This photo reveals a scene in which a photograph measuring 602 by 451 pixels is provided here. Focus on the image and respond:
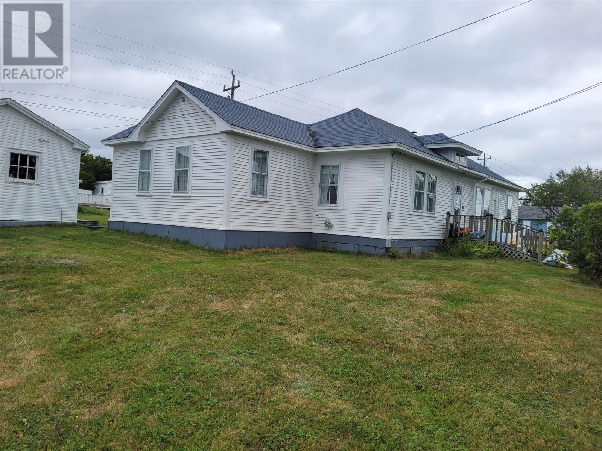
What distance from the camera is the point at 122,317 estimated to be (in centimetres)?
536

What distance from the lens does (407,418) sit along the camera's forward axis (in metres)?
3.32

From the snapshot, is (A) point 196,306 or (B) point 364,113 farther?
(B) point 364,113

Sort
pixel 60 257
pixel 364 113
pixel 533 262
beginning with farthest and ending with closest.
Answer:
pixel 364 113 → pixel 533 262 → pixel 60 257

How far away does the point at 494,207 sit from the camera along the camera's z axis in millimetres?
22406

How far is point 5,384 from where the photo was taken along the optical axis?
3.54 m

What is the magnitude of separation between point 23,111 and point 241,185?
389 inches

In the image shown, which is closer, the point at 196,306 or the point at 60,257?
the point at 196,306

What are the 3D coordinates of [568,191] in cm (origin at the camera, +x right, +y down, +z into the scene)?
(2277, -290, 3562)

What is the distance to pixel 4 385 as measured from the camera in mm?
3531

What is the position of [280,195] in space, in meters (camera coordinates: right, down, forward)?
(-0.67, -0.97, 13.73)

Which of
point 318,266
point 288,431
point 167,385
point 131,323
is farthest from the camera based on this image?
point 318,266

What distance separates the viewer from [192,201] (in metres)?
13.1

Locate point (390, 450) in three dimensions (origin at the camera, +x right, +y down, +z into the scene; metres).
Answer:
(0.63, 1.57, 2.92)

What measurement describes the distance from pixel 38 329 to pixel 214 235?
7.64 metres

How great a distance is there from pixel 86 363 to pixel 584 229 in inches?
438

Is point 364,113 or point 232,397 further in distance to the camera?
point 364,113

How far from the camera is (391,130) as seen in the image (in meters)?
17.0

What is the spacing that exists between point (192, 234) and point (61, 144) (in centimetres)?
857

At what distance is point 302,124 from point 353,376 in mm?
14063

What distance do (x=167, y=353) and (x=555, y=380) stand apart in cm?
390

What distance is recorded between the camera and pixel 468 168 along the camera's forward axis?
17.9m

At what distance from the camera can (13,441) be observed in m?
2.85
